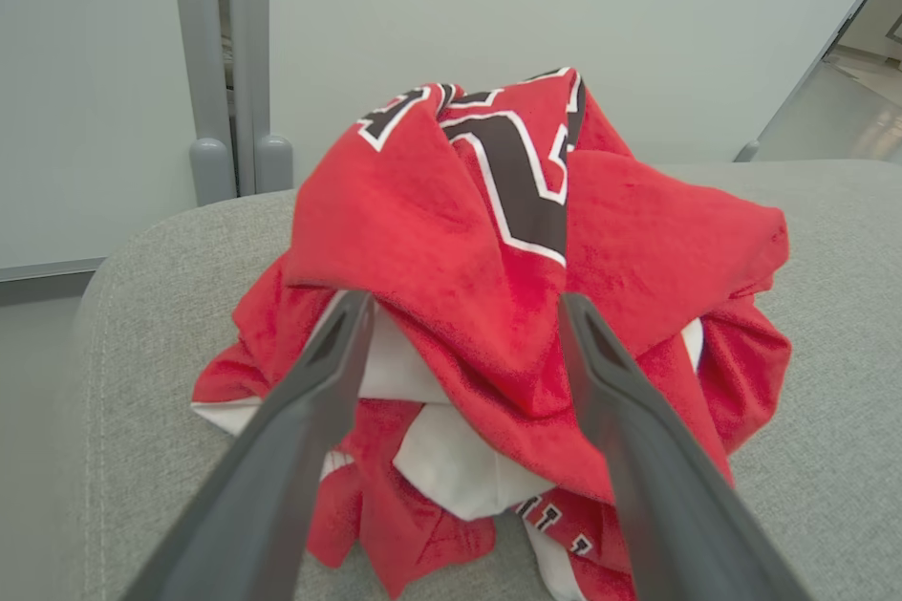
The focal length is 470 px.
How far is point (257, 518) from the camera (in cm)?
6.1
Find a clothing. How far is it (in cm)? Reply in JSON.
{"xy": [437, 225], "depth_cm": 12.9}
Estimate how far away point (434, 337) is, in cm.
12.0
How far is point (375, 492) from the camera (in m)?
0.142
